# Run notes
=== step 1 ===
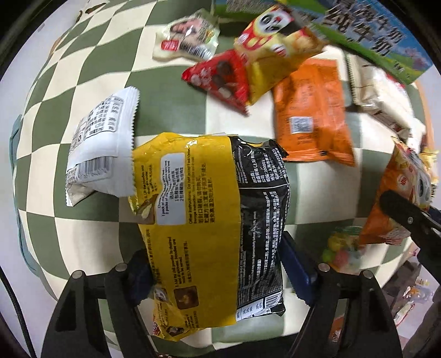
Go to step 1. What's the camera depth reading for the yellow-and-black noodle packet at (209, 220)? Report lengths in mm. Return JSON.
{"answer_mm": 78}
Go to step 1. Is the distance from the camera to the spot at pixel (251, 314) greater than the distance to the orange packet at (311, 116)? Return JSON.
{"answer": false}
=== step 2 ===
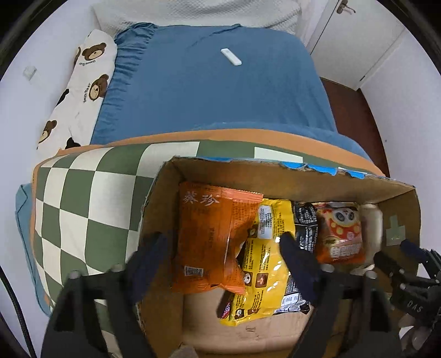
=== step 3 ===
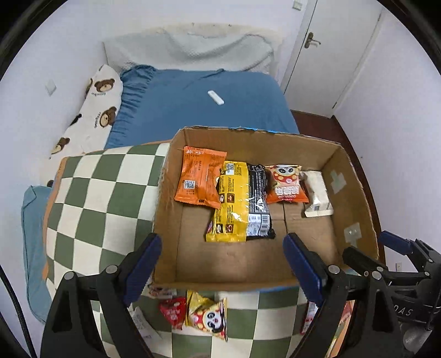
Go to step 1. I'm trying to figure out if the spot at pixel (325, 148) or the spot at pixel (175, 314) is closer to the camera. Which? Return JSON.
{"answer": "spot at pixel (175, 314)"}
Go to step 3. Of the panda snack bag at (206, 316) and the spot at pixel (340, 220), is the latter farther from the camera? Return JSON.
{"answer": true}
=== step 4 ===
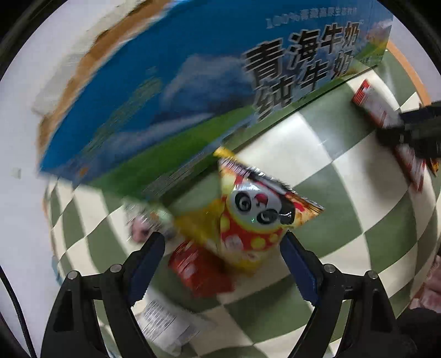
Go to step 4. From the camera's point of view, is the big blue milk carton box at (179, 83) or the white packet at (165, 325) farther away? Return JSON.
{"answer": "white packet"}
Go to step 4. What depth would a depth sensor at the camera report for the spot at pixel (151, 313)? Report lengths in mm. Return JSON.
{"answer_mm": 149}
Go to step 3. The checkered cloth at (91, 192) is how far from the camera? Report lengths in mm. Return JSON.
{"answer_mm": 298}
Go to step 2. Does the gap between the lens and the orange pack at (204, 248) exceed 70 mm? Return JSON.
{"answer": true}
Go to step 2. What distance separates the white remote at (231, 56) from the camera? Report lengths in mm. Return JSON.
{"answer_mm": 685}
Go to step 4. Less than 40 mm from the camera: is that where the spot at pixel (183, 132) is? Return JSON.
{"answer": false}
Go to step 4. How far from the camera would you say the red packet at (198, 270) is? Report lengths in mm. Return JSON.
{"answer_mm": 130}
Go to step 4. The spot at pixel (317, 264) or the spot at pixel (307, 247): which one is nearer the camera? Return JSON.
{"answer": "spot at pixel (317, 264)"}
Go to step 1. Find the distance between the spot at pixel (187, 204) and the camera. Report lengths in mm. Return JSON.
{"answer_mm": 77}
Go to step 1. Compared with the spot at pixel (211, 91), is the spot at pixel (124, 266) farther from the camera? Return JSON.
{"answer": false}
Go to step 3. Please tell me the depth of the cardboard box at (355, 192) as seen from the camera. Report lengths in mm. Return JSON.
{"answer_mm": 242}
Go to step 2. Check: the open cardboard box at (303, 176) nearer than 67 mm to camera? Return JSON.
{"answer": false}
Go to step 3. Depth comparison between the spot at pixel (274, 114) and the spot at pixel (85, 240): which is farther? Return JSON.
{"answer": "spot at pixel (274, 114)"}
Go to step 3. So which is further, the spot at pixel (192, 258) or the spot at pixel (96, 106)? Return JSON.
{"answer": "spot at pixel (96, 106)"}
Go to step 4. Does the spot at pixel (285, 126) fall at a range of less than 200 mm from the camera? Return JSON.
{"answer": true}
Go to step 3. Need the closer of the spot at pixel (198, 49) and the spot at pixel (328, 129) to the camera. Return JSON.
{"answer": "spot at pixel (198, 49)"}
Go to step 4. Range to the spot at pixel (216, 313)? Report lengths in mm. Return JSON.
{"answer_mm": 137}
